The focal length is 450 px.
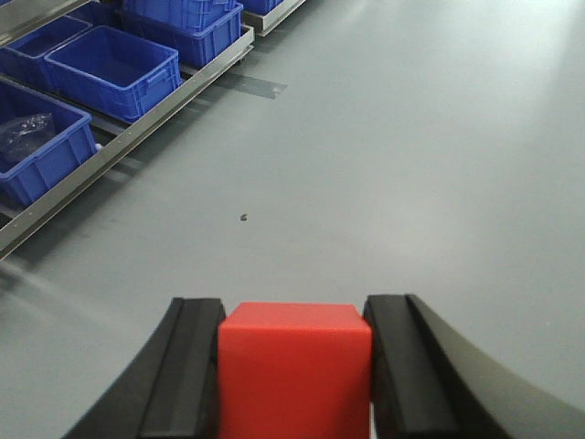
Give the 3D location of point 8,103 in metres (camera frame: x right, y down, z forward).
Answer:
(-1.053, -0.370, 1.691)

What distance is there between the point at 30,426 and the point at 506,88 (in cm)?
213.3

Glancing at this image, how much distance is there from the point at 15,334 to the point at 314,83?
5.353ft

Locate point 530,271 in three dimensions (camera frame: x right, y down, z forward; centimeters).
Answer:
(68.9, 19.6, 131.1)

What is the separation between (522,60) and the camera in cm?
218.2

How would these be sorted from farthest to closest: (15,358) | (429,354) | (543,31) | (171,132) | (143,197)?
1. (543,31)
2. (171,132)
3. (143,197)
4. (15,358)
5. (429,354)

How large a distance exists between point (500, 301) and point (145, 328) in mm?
1002

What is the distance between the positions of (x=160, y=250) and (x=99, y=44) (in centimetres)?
98.5

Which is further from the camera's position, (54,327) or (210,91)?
(210,91)

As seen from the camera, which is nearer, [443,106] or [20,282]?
[20,282]

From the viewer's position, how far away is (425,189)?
5.270 feet

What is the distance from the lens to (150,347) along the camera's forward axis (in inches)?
4.24

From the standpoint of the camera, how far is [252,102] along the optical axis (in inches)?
86.00

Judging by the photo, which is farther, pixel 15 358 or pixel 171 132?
pixel 171 132

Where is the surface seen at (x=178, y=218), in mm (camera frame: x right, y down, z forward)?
(-411, 54, 1640)

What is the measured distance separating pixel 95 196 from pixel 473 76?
69.19 inches

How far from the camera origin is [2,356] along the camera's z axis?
1.295 meters

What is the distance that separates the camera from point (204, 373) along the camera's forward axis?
9.4cm

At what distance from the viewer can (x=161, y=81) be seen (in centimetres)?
175.5

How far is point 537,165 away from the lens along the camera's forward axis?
1634mm

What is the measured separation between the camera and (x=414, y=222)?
58.90 inches

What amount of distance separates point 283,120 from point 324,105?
20.7 cm

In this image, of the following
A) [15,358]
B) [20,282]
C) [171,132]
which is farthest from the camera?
[171,132]
